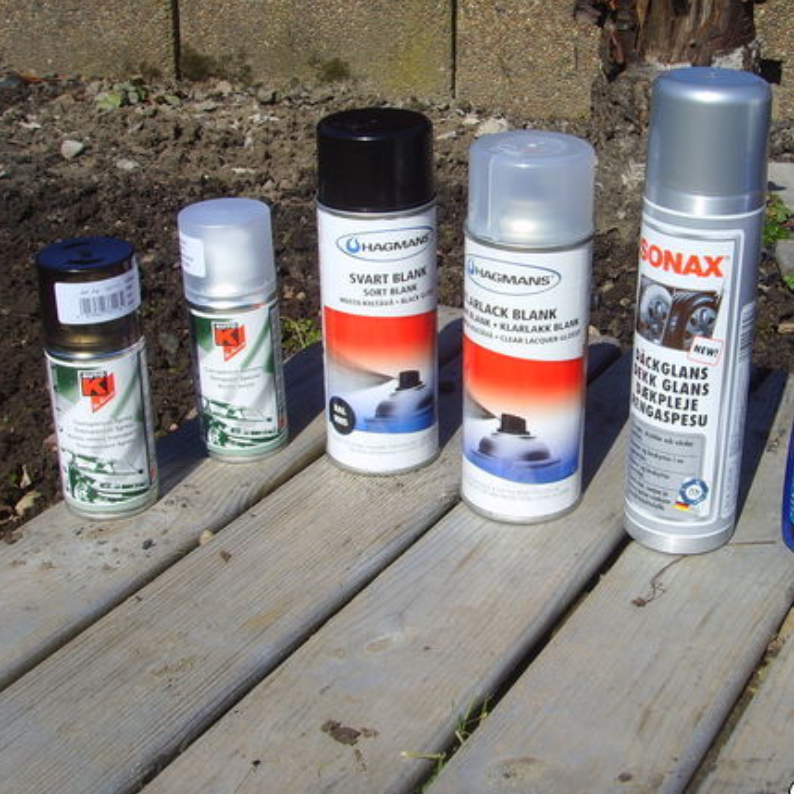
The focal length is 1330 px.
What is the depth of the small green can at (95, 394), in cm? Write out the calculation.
Edges: (83, 236), (111, 518)
Actual size ≈ 15.4 cm
Size in pixels = sqrt((111 - 83)^2 + (518 - 236)^2) = 283 px
Depth = focal length * actual size / size in pixels = 1330 * 15.4 / 283 = 72.4 cm
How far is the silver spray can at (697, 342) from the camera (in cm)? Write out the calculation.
Edges: (715, 67), (676, 555)
Actual size ≈ 25.4 cm
Size in pixels = sqrt((715 - 676)^2 + (555 - 67)^2) = 490 px
Depth = focal length * actual size / size in pixels = 1330 * 25.4 / 490 = 68.9 cm
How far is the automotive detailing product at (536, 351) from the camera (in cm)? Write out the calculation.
Edges: (533, 131), (516, 523)
Actual size ≈ 21.4 cm
Size in pixels = sqrt((533 - 516)^2 + (523 - 131)^2) = 392 px
Depth = focal length * actual size / size in pixels = 1330 * 21.4 / 392 = 72.6 cm
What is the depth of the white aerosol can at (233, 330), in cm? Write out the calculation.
Edges: (222, 198), (246, 460)
Actual size ≈ 15.6 cm
Size in pixels = sqrt((246 - 222)^2 + (460 - 198)^2) = 263 px
Depth = focal length * actual size / size in pixels = 1330 * 15.6 / 263 = 78.9 cm
